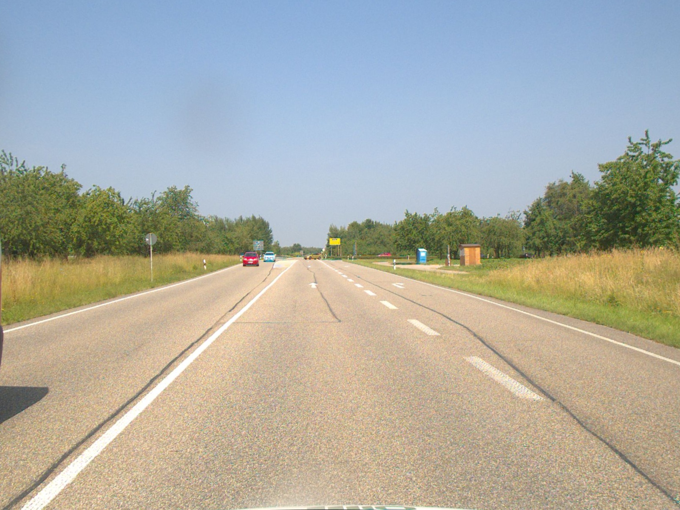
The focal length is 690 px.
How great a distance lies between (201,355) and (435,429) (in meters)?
5.16

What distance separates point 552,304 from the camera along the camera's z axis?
19734mm

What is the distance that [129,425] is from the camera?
6.27 metres

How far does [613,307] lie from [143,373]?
1209 centimetres

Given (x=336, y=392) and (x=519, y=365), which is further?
(x=519, y=365)

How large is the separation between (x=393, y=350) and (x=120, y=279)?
24196 millimetres

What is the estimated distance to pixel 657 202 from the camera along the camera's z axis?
41113 millimetres

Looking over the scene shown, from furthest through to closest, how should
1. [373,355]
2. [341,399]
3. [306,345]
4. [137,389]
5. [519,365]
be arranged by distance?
[306,345] > [373,355] > [519,365] > [137,389] > [341,399]

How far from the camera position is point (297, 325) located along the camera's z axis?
1496 centimetres

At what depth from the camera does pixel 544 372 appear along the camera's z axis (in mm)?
9139

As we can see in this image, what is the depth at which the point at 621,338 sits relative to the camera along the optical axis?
41.7 feet

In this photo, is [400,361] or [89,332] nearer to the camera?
[400,361]

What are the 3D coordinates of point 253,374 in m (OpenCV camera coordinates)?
(-1.13, 1.50, 9.00)

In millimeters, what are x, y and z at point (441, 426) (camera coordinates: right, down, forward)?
(922, 1493, 6281)

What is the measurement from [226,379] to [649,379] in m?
5.25

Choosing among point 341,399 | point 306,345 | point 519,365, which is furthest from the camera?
point 306,345

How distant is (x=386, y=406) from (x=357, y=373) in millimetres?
1997

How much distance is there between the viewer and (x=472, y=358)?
10316 mm

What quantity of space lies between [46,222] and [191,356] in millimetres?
3627

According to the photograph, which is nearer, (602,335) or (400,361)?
(400,361)

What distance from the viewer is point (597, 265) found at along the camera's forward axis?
24.1 m

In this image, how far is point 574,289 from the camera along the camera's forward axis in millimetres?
22432

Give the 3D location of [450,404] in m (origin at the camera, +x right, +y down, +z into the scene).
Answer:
(1.16, 1.50, 7.26)
